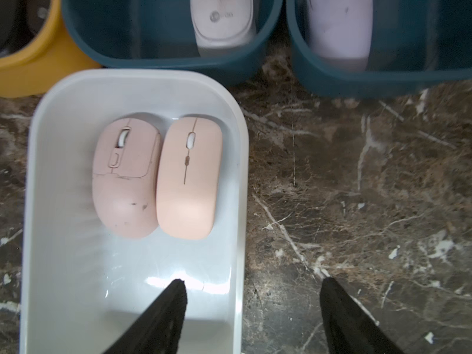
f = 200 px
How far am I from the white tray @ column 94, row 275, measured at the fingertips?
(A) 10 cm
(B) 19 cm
B
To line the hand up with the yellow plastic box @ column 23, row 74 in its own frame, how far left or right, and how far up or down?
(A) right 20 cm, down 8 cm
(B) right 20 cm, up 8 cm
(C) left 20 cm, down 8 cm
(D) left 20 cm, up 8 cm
D
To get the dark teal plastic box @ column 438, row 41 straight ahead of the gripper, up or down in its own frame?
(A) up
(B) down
A
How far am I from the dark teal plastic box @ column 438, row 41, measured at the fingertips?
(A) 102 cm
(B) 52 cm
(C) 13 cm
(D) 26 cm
D
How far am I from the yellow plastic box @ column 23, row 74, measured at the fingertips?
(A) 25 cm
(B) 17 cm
A
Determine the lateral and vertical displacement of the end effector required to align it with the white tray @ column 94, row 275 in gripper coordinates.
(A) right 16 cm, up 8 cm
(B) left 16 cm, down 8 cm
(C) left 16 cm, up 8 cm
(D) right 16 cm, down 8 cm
B
